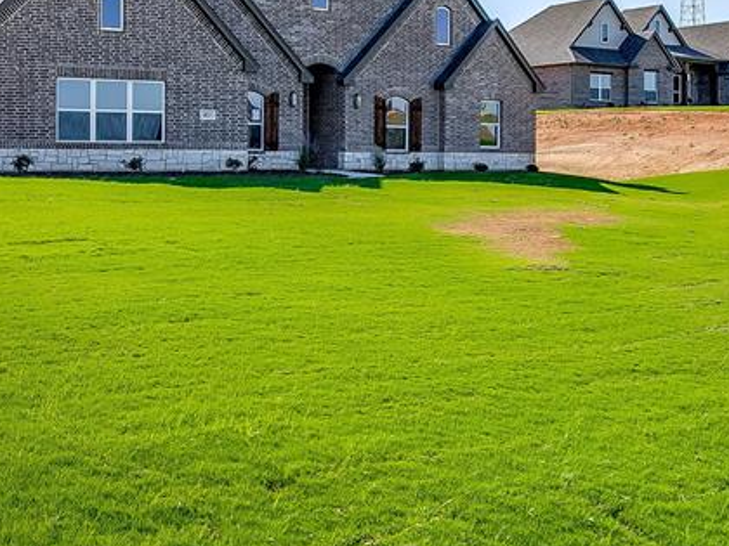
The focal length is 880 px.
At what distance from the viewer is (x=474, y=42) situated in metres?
34.7

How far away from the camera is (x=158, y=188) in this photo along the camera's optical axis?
21679 millimetres

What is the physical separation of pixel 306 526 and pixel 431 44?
31.2 metres

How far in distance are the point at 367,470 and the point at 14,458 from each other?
2.08 m

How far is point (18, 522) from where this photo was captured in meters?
4.42

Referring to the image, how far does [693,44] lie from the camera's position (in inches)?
2811

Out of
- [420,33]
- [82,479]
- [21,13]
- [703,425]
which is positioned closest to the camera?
[82,479]

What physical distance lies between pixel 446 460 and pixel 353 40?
2937cm

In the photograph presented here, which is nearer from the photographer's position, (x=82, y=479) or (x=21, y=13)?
(x=82, y=479)

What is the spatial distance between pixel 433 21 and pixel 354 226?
2006 centimetres

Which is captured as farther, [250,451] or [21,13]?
[21,13]

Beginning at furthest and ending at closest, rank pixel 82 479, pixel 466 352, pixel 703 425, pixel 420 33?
1. pixel 420 33
2. pixel 466 352
3. pixel 703 425
4. pixel 82 479

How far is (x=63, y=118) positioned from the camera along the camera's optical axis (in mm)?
24550

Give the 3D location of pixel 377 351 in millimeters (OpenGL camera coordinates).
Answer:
(82, -661, -7931)

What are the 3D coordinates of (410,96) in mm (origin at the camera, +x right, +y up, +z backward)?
(1678, 6836, -33735)

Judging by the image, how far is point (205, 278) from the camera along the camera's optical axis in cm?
1070

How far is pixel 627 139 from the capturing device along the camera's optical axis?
44430 mm

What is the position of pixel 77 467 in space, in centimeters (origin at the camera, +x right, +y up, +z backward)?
(-168, -112, -508)

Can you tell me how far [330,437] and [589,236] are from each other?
11628 mm

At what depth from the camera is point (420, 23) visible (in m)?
33.6

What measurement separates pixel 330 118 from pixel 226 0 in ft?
21.5

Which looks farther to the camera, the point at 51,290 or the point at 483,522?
the point at 51,290

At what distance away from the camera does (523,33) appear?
213ft
